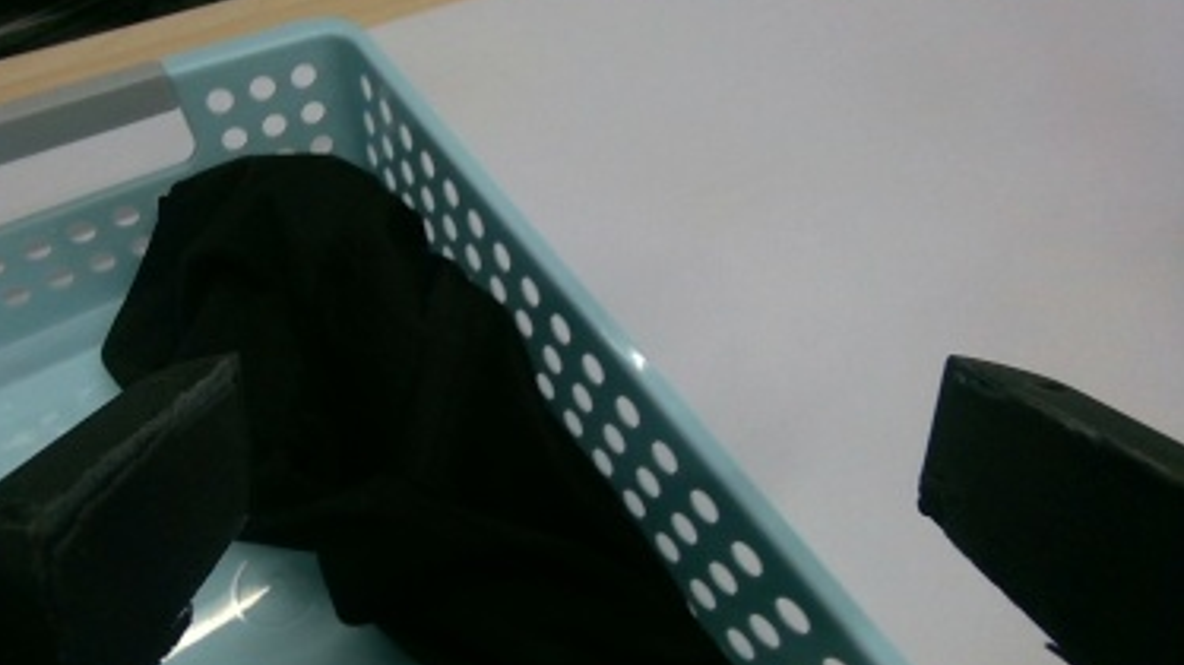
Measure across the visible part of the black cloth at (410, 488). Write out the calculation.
Actual size: about 7.6 cm
Edges: (319, 563), (533, 389)
Size in pixels = sqrt((533 - 319)^2 + (563 - 389)^2) = 276 px
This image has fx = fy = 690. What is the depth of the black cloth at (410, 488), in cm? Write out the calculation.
Distance from the camera = focal length * actual size / size in pixels = 690 * 7.6 / 276 = 19.0 cm
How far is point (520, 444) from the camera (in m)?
0.199
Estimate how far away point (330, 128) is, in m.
0.264
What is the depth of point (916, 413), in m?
0.267
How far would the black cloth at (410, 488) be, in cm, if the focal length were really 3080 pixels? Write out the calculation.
Distance from the camera = focal length * actual size / size in pixels = 3080 * 7.6 / 276 = 84.8 cm
